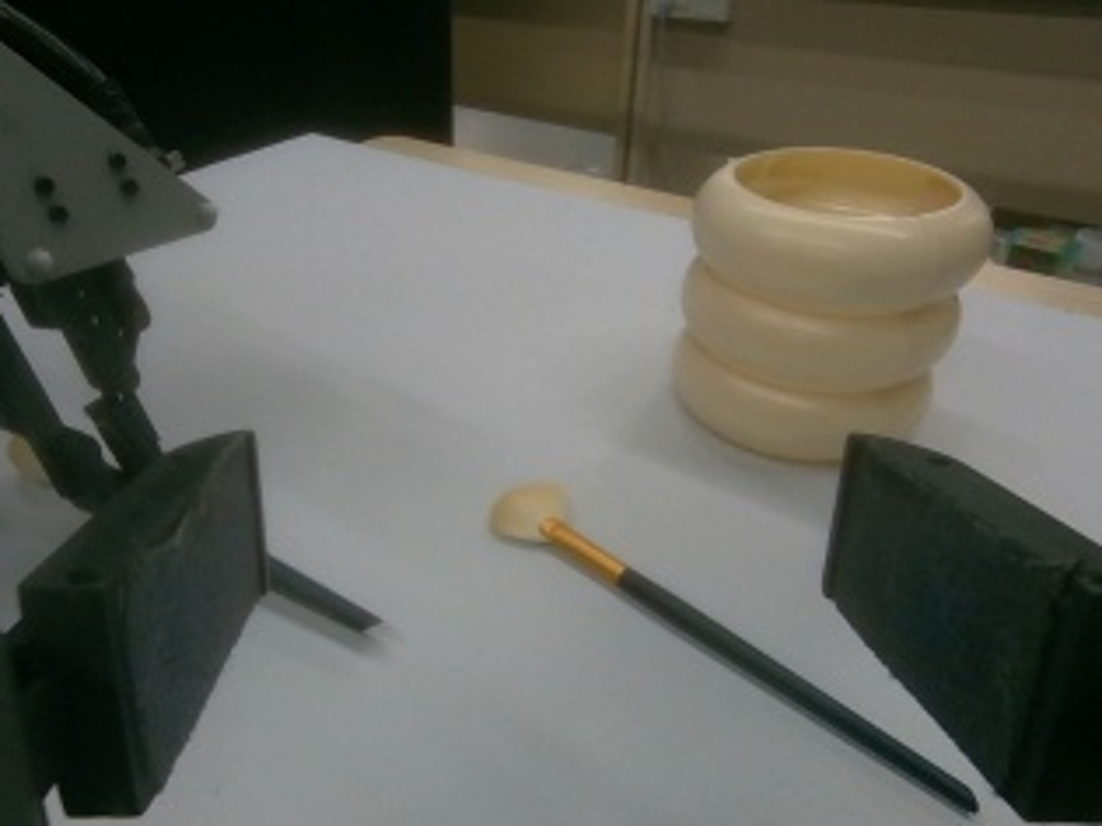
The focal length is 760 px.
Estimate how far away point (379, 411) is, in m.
0.34
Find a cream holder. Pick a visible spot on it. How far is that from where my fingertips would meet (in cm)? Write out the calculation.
Where the fingertips would meet: at (534, 464), depth ≈ 11.2 cm
Cream holder: at (837, 232), depth ≈ 25.2 cm
Ahead = object depth − fingertip depth = 25.2 − 11.2 = 14.0 cm
Right of the fingertips ≈ 11.2 cm
Down from the fingertips ≈ -6.9 cm
Total distance = √(ahead² + right² + down²) = √(14.0² + 11.2² + (-6.9)²) = 19.2 cm
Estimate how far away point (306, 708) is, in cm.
22.0
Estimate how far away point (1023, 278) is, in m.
0.49
